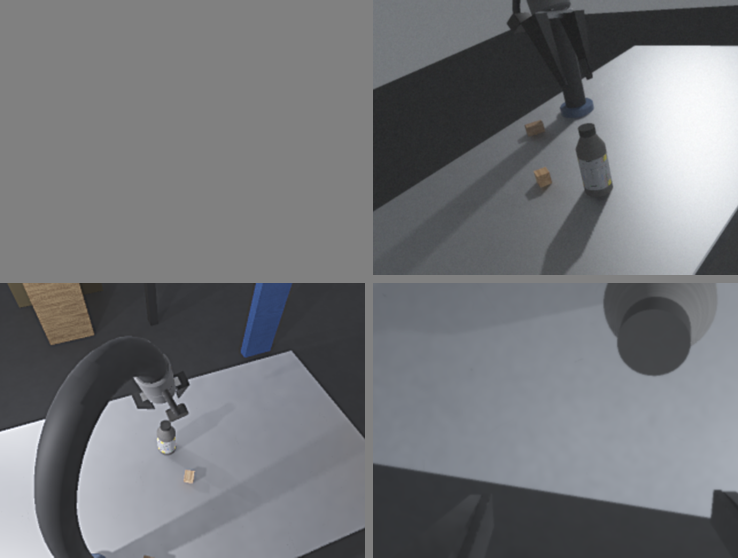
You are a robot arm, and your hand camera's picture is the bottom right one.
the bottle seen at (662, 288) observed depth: 19.3 centimeters
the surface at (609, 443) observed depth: 39.2 centimeters
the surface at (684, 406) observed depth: 35.3 centimeters
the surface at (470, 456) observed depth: 44.1 centimeters
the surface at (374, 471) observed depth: 174.4 centimeters
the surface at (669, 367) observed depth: 19.3 centimeters
